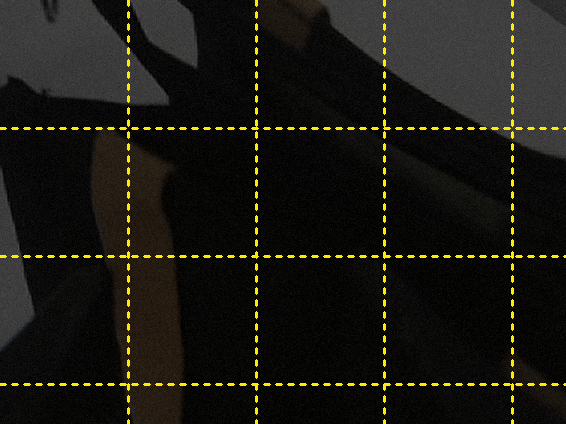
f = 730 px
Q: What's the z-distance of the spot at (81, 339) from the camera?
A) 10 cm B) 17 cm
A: A
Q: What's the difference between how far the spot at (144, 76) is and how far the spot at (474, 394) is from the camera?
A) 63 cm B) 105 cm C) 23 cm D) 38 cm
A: D
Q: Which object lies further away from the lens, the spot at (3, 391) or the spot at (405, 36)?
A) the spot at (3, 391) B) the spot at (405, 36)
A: B
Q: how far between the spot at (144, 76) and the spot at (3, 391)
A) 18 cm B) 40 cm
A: B
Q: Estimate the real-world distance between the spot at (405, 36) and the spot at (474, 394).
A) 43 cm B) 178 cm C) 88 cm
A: A
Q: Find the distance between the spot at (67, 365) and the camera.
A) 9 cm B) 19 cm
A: A
